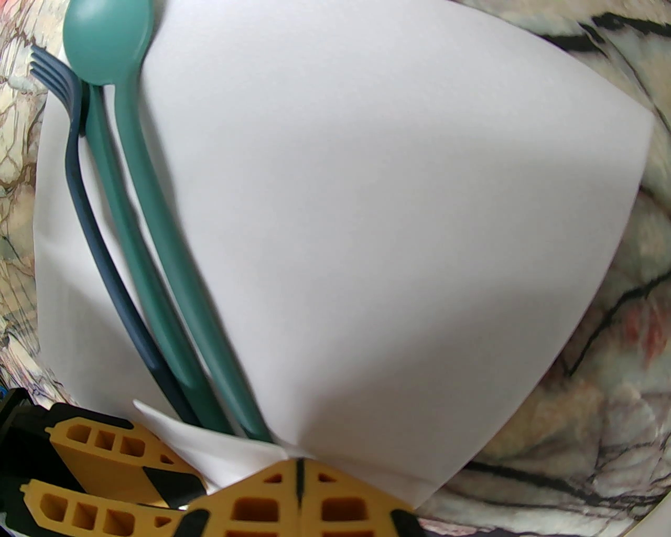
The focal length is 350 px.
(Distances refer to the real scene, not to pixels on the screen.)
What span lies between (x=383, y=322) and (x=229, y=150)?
51 millimetres

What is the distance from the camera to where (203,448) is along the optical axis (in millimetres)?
104

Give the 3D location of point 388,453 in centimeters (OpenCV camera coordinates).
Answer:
(2.2, 4.6, 7.9)

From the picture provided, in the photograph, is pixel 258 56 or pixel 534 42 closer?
pixel 534 42

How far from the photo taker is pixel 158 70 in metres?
0.081

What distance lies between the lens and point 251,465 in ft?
0.322

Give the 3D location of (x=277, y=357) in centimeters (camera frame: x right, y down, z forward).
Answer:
(-0.6, 2.1, 8.6)

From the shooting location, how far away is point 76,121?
0.092 m

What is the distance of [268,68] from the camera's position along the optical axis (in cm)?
6.8

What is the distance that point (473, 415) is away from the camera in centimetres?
6.7

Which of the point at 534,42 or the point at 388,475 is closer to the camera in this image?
the point at 534,42

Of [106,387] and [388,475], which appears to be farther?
[106,387]

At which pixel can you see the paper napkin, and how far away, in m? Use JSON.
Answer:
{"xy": [367, 236], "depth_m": 0.068}

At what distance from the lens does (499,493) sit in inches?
2.65

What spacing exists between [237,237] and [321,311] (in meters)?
0.026

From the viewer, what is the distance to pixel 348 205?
0.224 feet

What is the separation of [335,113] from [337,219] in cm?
2.2

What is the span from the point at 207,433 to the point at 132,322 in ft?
0.139
